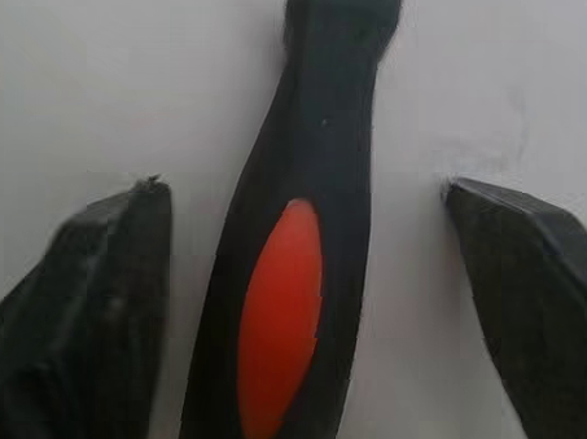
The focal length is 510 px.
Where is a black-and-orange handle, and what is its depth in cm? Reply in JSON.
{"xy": [292, 333], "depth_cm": 7.3}
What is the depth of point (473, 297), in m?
0.09
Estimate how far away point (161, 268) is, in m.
0.09
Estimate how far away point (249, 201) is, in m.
0.09
